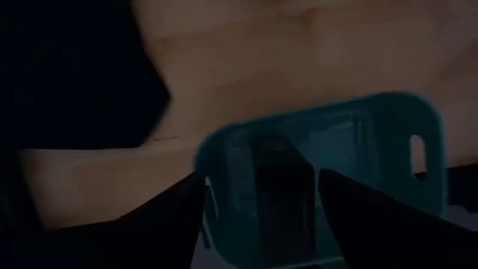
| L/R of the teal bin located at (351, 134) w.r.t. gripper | right |
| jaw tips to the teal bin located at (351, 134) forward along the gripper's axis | 9 cm |
